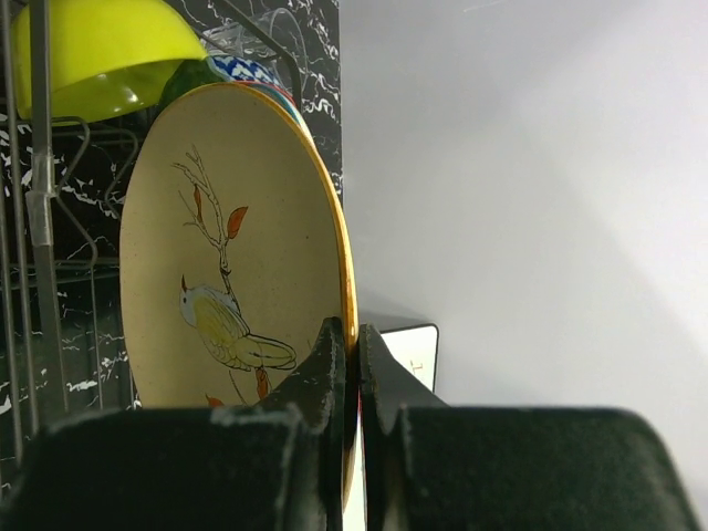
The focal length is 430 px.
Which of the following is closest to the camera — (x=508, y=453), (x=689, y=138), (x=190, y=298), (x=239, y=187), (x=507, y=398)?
(x=508, y=453)

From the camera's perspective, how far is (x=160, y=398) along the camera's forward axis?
221 mm

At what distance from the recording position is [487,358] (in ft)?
2.748

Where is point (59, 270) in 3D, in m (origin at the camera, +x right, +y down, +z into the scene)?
(-0.216, 0.000, 0.310)

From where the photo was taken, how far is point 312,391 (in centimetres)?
8.3

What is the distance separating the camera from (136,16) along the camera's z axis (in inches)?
8.98

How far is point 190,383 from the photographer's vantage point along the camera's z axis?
21.4 cm

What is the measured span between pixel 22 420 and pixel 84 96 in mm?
218

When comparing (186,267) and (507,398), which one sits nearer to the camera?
(186,267)

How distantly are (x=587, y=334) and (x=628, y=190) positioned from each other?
256 mm

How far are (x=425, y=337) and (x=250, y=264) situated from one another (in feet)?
2.250

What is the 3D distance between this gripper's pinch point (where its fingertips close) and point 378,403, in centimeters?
7.4

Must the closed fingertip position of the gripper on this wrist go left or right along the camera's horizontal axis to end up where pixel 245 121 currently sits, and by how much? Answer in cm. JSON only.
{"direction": "left", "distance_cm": 4.1}

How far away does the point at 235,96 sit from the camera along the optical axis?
16.0 centimetres

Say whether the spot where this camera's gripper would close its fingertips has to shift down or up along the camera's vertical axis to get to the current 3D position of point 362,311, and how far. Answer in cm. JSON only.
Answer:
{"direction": "down", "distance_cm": 6.7}

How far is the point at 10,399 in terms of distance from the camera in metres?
0.280

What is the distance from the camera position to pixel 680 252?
2.292ft

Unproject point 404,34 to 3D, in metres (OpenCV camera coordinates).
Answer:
(0.084, -0.430, 0.786)

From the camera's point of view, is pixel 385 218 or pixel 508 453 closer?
pixel 508 453

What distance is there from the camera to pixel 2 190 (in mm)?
262

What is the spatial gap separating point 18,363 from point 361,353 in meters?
0.289

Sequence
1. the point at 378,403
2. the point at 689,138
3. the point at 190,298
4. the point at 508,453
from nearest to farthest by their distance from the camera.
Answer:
the point at 508,453 → the point at 378,403 → the point at 190,298 → the point at 689,138

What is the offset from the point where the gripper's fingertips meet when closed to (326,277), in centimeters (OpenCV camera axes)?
(-0.9, -1.7, 0.5)

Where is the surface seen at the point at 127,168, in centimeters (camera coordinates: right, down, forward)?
(-19.5, -8.6, 36.3)

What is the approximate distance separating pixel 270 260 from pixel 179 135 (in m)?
0.071

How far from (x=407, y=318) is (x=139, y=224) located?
69.8 centimetres

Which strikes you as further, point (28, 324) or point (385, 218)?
point (385, 218)
